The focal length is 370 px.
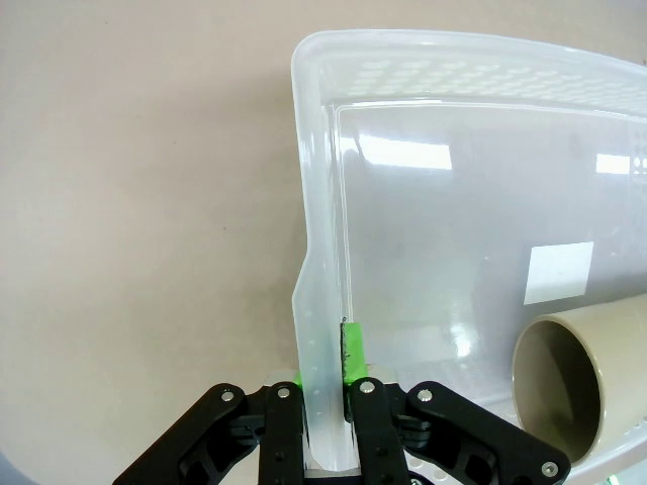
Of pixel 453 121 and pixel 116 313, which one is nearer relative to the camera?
pixel 453 121

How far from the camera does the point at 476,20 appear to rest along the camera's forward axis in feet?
0.500

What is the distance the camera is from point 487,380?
203 mm

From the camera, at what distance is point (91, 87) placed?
16.7 centimetres

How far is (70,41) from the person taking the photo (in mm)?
158

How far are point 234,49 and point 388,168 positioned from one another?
9.8 centimetres

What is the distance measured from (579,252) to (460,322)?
0.277 feet

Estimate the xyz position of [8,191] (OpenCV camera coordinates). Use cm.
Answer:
(-22.1, -4.0, 18.7)

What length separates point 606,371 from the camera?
0.388 feet

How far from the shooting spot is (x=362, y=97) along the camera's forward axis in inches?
6.09

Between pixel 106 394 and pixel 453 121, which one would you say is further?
pixel 106 394

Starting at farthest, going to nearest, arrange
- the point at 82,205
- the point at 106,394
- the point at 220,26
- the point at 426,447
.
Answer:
the point at 106,394
the point at 82,205
the point at 220,26
the point at 426,447

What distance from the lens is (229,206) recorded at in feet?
0.612

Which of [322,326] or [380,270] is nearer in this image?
[322,326]

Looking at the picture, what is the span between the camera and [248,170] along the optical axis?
181 millimetres

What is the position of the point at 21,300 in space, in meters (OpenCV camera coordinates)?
(-0.233, 0.041, 0.213)

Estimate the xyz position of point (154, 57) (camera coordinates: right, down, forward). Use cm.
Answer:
(-9.0, -10.2, 16.3)

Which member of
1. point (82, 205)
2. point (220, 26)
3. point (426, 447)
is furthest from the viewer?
point (82, 205)

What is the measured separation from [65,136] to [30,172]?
4.1 cm

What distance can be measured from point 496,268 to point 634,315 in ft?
0.272

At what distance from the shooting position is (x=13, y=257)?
20.2 cm

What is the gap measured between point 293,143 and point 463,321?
0.432ft

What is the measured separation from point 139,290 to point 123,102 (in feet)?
0.365
